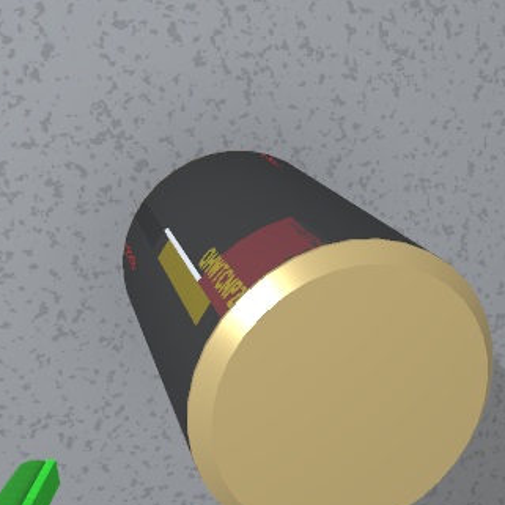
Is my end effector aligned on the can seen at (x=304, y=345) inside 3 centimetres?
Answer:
yes
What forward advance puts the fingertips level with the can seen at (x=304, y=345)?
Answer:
0.027 metres more.
